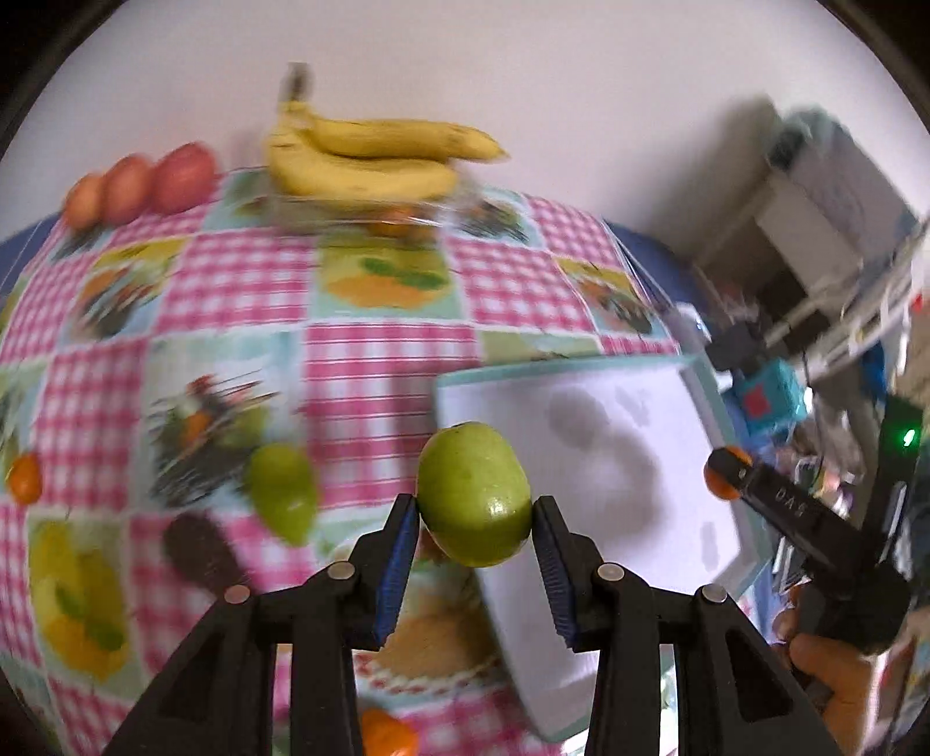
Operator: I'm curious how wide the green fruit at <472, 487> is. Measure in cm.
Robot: 3.6 cm.
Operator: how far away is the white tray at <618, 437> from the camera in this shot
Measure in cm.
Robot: 26.8 cm.
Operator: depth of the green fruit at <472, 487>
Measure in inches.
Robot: 4.1 in.
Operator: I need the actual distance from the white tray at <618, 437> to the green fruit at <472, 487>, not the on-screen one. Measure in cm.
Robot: 20.1 cm.
